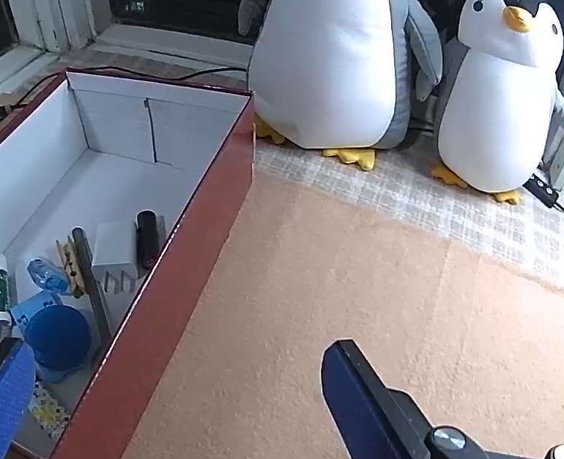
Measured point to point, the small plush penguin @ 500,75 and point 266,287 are 0.288 meters apart.
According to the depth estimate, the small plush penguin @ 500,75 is 0.369 meters from the camera.
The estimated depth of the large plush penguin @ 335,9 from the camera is 0.369 meters.
